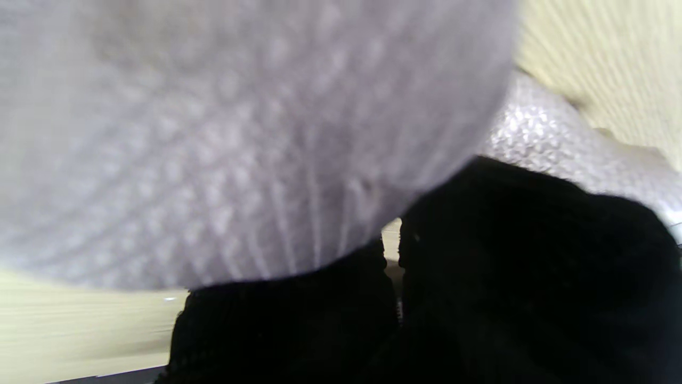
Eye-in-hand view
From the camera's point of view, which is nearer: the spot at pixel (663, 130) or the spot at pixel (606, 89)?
In this photo, of the spot at pixel (663, 130) and the spot at pixel (606, 89), the one closer to the camera is the spot at pixel (606, 89).
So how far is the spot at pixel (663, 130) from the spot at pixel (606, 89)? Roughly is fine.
A string stretched from the spot at pixel (663, 130) to the spot at pixel (606, 89) would measure 78 mm.
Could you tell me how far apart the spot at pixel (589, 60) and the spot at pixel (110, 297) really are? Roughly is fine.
The estimated distance from the spot at pixel (110, 297) to the spot at pixel (589, 60) is 252 mm.
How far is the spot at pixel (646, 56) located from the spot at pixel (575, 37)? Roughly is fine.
The distance separating the spot at pixel (646, 56) and the spot at pixel (575, 37) is roughly 40 mm.
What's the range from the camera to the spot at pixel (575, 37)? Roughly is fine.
The distance between the lens and the spot at pixel (575, 37) is 83 mm.
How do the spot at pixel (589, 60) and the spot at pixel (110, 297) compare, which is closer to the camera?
Comparing the spot at pixel (589, 60) and the spot at pixel (110, 297), the smaller distance from the camera belongs to the spot at pixel (589, 60).
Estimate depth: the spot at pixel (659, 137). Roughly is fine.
Measured from the camera, the spot at pixel (659, 137) is 156 mm away.
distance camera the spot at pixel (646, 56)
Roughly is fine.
Looking through the camera, the spot at pixel (646, 56) is about 98 mm away.
